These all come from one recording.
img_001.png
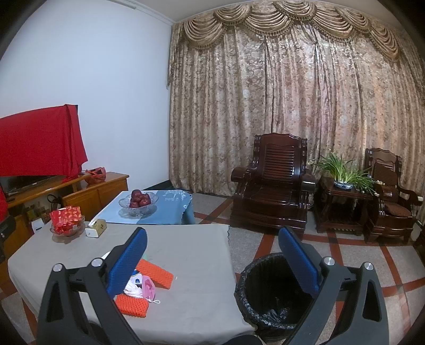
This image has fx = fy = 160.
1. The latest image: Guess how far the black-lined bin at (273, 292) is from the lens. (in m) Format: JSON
{"value_m": 0.55}
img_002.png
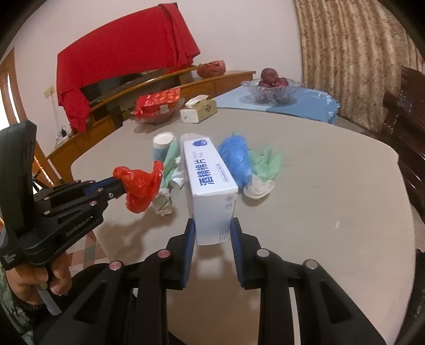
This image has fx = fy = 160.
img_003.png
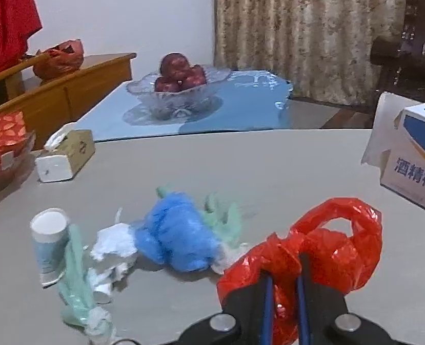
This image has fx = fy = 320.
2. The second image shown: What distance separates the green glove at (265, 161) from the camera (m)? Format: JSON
{"value_m": 0.30}
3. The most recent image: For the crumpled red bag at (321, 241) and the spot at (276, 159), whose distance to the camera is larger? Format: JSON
{"value": "spot at (276, 159)"}
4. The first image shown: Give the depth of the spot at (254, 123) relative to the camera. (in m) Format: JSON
{"value_m": 2.14}
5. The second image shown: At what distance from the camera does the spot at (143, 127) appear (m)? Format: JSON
{"value_m": 0.70}
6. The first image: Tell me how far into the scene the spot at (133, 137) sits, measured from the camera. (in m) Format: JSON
{"value_m": 2.15}
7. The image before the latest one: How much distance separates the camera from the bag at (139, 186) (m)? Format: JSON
{"value_m": 0.16}
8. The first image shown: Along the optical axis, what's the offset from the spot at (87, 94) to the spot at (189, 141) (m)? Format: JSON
{"value_m": 1.38}
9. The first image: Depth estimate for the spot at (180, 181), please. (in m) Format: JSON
{"value_m": 2.92}
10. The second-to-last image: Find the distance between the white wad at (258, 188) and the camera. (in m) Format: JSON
{"value_m": 0.24}
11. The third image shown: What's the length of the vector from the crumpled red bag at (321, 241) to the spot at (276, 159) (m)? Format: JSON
{"value_m": 0.45}
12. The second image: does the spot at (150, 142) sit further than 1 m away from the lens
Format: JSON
{"value": false}
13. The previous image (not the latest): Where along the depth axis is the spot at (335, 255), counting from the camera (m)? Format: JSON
{"value_m": 0.15}
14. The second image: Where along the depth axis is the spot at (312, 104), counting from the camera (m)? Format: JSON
{"value_m": 0.56}
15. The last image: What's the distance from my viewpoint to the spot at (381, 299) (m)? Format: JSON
{"value_m": 0.27}
